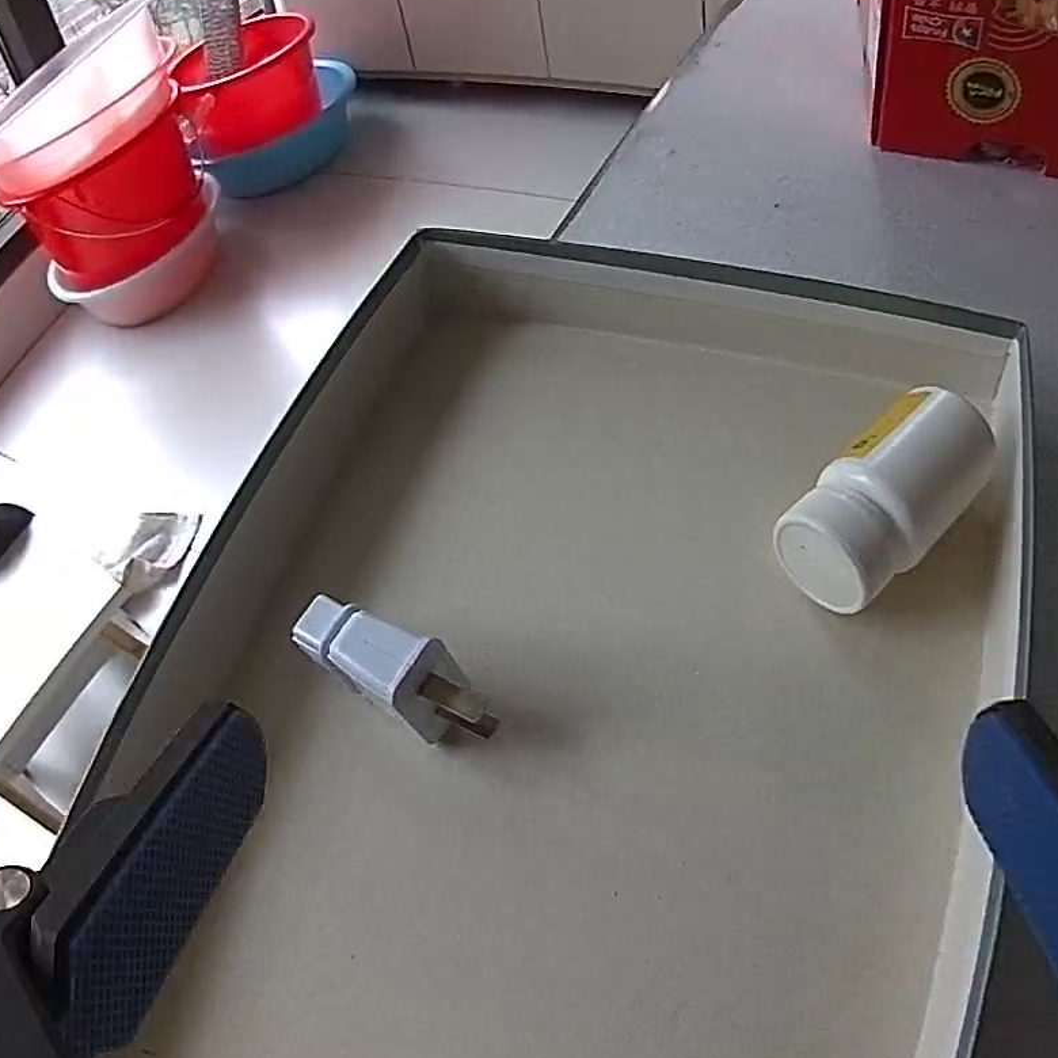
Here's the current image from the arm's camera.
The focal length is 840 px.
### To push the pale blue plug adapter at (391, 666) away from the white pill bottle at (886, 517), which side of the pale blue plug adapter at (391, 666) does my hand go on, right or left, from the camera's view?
Right

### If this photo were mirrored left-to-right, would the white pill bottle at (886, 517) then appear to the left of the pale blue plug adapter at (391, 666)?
Yes

